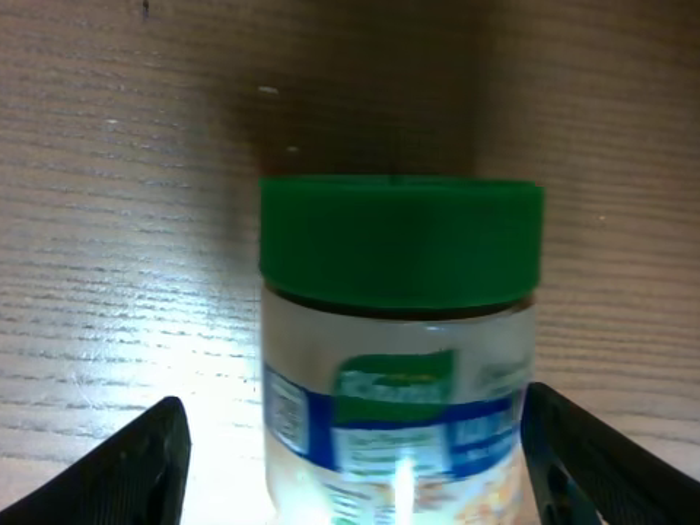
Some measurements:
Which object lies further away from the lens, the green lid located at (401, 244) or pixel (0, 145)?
pixel (0, 145)
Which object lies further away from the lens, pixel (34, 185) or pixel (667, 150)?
pixel (667, 150)
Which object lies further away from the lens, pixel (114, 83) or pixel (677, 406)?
pixel (677, 406)
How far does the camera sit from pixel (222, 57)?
132 mm
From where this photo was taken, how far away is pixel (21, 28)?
123 mm
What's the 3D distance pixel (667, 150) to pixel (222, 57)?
147 mm
